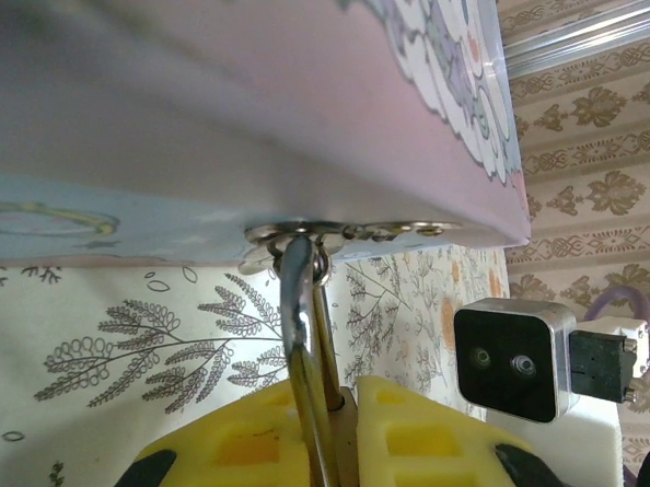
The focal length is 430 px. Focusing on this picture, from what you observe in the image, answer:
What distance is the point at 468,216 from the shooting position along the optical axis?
0.08 meters

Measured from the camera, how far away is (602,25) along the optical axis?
644mm

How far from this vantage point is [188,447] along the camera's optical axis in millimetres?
65

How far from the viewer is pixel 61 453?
7.8cm

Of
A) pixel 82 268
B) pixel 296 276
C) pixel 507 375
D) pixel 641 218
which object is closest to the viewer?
pixel 296 276

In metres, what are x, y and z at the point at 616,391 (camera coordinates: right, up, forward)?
(0.101, -0.051, 0.146)

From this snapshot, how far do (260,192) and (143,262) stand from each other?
5.5 centimetres

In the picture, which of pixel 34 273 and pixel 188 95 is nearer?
pixel 188 95

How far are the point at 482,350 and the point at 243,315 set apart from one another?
10.0cm

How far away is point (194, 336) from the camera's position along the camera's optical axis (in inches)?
4.30

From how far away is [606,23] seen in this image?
641mm

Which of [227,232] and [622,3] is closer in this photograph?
[227,232]

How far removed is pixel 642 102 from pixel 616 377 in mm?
658

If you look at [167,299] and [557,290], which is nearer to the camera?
[167,299]

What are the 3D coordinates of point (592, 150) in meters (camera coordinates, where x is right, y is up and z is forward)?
(0.412, 0.143, 0.647)

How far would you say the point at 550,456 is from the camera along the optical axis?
0.17 m

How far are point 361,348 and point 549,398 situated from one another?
0.247 feet

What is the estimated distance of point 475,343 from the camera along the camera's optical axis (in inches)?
6.78

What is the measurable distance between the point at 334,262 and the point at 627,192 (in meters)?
0.62

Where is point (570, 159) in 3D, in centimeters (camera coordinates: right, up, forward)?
(38.6, 13.2, 66.1)

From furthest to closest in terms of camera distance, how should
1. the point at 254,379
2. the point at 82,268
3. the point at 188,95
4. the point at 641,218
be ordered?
1. the point at 641,218
2. the point at 254,379
3. the point at 82,268
4. the point at 188,95

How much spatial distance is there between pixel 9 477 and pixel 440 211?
0.08 meters

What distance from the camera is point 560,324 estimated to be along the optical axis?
0.15m
